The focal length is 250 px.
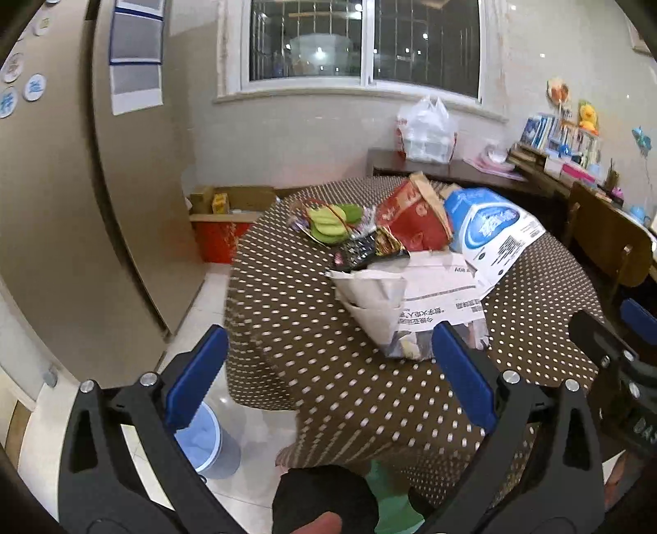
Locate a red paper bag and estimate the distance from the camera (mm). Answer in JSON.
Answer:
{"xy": [415, 221], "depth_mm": 276}

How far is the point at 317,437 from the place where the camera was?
17.4cm

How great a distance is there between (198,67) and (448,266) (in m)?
1.510

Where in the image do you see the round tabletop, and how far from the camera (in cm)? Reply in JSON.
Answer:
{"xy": [329, 349], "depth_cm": 19.9}

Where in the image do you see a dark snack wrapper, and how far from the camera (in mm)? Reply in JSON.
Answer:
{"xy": [365, 247], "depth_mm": 289}

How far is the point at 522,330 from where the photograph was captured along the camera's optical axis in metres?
0.199

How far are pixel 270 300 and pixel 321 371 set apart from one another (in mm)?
91

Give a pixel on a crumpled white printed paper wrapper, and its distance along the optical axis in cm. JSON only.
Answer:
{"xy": [415, 295], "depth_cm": 23.0}

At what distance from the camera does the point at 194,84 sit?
1.013 meters

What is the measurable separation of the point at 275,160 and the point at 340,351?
125.4 cm

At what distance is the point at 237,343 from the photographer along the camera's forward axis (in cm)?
27.4

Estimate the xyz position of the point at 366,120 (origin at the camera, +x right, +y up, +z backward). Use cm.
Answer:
(17.6, 66.2, -112.1)

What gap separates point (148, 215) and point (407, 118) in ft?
3.744

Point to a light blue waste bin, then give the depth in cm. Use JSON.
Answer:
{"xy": [205, 443], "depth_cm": 52.1}

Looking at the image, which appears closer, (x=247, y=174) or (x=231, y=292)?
(x=231, y=292)

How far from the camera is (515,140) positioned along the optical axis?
105.4 cm

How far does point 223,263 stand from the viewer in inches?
55.01

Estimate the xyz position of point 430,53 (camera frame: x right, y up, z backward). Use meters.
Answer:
(0.534, 1.078, -0.958)

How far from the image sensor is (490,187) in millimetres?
854

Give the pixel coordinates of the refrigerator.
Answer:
(62, 205)

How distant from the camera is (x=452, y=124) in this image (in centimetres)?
92.6

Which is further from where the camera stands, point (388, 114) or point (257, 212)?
point (257, 212)

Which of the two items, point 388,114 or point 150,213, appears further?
point 388,114
